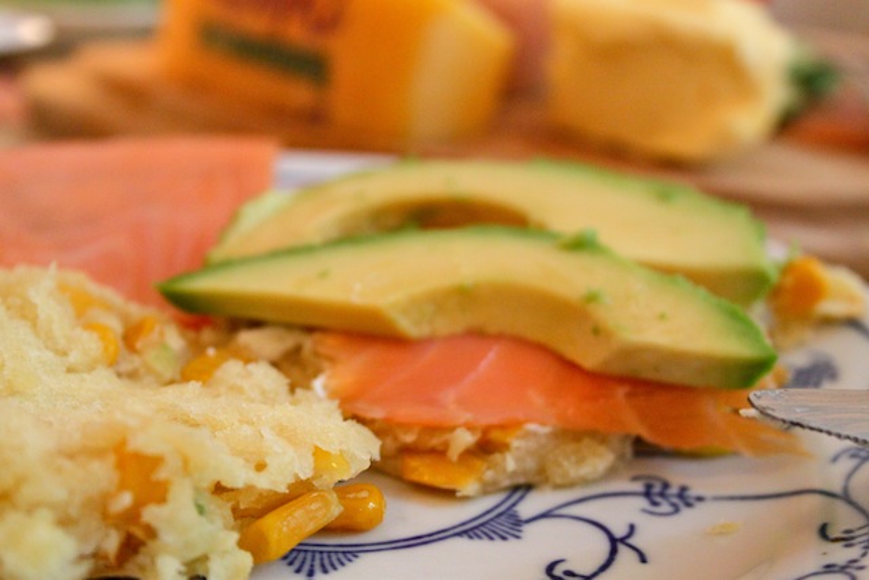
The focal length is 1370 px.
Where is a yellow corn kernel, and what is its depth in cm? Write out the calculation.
Location: (289, 524)
Edge pixels: (242, 549), (337, 497)
Size in pixels = √((337 − 242)² + (549 − 497)²) = 108 px
Actual size ≈ 1.2 cm
Distance from the camera = focal length × actual size / size in pixels = 1370 × 1.2 / 108 = 15.2 cm
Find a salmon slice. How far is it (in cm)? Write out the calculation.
Location: (530, 394)
Edge pixels: (314, 345), (794, 439)
Size in pixels = √((794 − 314)² + (439 − 345)²) = 489 px
Actual size ≈ 6.5 cm
Distance from the camera = focal length × actual size / size in pixels = 1370 × 6.5 / 489 = 18.2 cm
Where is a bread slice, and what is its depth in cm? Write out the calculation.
Location: (460, 443)
Edge pixels: (224, 337), (595, 480)
Size in pixels = √((595 − 224)² + (480 − 337)²) = 398 px
Actual size ≈ 5.2 cm
Distance from the camera = focal length × actual size / size in pixels = 1370 × 5.2 / 398 = 17.9 cm
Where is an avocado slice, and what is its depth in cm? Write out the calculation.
Location: (496, 302)
Edge pixels: (159, 285), (762, 334)
Size in pixels = √((762 − 159)² + (334 − 285)²) = 605 px
Actual size ≈ 8.1 cm
Distance from the camera = focal length × actual size / size in pixels = 1370 × 8.1 / 605 = 18.3 cm
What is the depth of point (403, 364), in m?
0.18
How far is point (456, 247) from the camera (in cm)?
19.0
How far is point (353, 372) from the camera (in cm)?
18.2
